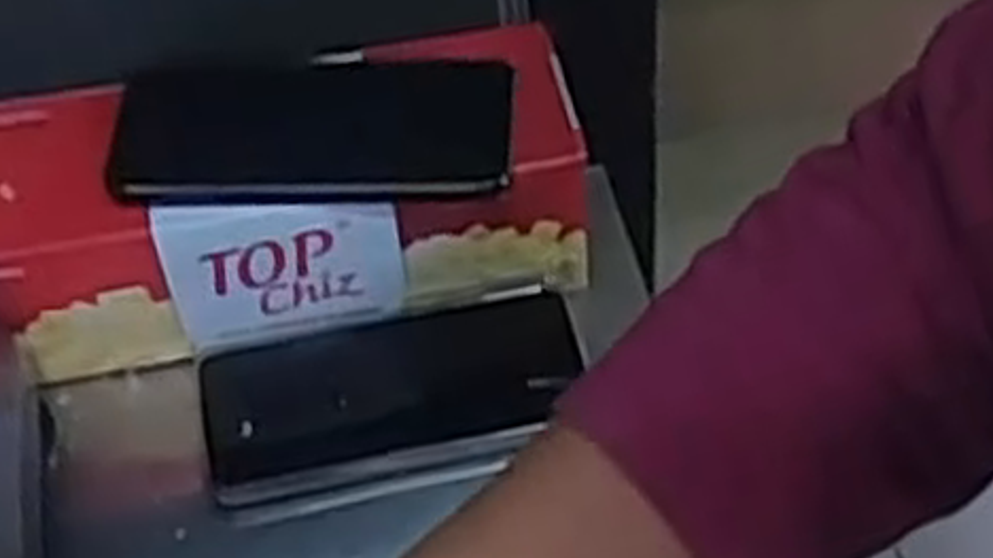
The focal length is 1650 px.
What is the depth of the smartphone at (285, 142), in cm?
68.7
